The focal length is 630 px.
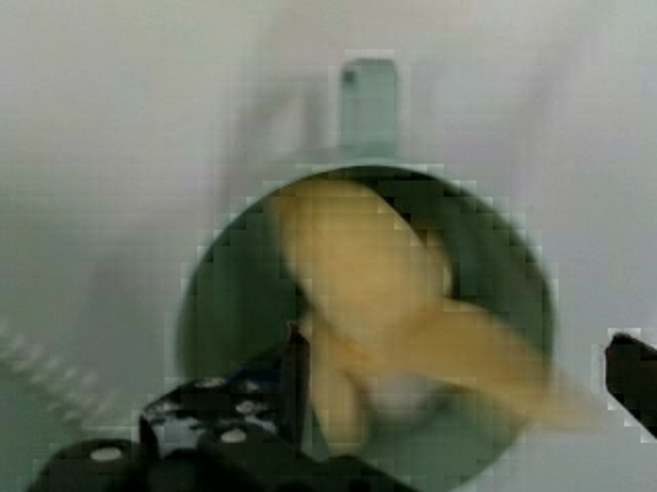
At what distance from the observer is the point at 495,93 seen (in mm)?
270

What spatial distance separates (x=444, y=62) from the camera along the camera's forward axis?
0.273 metres

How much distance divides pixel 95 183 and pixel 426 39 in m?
0.157

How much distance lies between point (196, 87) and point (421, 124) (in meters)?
0.100

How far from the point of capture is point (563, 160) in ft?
0.870

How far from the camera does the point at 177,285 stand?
271 mm

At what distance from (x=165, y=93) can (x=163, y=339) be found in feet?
0.353

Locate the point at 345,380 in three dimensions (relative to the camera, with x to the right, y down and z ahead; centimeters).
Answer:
(0.6, 4.9, 23.2)

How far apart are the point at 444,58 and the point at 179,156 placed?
0.123 metres

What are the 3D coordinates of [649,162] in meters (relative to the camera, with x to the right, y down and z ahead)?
(0.133, -0.035, 0.263)

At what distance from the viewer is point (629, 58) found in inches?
10.54

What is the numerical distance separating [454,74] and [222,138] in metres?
0.104

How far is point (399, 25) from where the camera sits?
276 mm

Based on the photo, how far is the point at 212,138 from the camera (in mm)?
276

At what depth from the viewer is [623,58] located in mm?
268

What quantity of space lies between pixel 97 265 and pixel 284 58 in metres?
0.121

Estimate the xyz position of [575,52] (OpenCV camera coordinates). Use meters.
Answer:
(0.105, -0.083, 0.270)

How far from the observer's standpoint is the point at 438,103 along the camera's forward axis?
27.1 cm
